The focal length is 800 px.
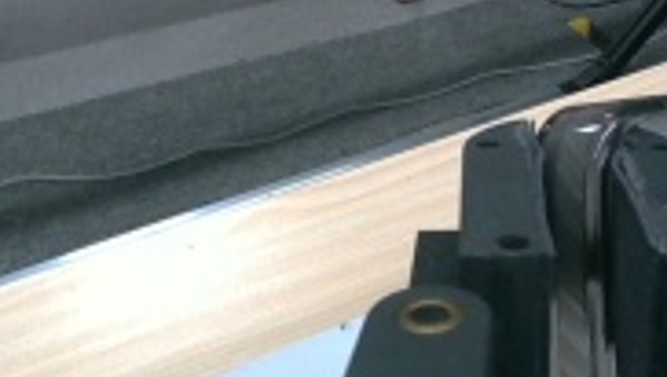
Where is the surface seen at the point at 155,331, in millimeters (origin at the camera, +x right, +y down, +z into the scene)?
(-67, 56, 337)

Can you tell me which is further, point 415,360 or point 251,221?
point 251,221

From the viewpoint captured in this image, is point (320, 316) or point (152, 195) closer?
point (320, 316)

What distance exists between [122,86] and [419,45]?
0.576m

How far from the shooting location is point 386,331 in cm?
7.0

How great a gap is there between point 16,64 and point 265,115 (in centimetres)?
53.0

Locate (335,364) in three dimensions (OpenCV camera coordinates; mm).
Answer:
(2, 61, 289)

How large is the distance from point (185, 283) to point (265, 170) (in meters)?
1.054

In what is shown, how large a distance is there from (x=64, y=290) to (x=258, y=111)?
1.169 m

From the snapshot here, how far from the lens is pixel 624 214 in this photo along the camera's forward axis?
0.274ft

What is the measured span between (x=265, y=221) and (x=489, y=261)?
0.302 metres

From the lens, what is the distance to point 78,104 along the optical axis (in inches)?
61.52

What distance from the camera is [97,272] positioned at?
0.363 meters

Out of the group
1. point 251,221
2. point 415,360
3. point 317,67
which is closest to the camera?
point 415,360

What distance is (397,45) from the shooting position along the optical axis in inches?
64.54

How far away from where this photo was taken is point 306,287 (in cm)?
34.5

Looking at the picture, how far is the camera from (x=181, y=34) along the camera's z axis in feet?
5.641

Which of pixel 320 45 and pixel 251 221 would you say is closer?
pixel 251 221

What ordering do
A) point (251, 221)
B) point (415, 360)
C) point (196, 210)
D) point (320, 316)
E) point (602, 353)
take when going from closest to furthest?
point (415, 360) → point (602, 353) → point (320, 316) → point (251, 221) → point (196, 210)

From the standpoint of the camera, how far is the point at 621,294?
0.084 m

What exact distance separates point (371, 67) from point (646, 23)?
543 mm

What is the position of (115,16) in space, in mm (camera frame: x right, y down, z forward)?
(-452, -370, 1794)

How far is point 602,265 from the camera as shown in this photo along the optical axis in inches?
3.68
